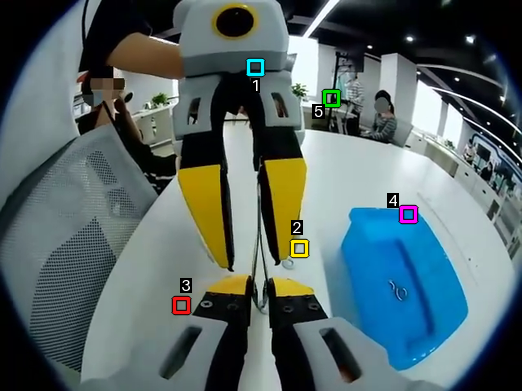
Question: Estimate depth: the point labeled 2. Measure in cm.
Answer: 18.9

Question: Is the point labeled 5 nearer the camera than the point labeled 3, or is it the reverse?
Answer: point labeled 3

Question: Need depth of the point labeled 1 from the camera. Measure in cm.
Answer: 9.9

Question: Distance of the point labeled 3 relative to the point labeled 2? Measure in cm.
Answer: 14.0

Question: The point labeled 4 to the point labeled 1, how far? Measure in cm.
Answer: 23.8

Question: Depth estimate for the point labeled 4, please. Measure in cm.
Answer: 16.5

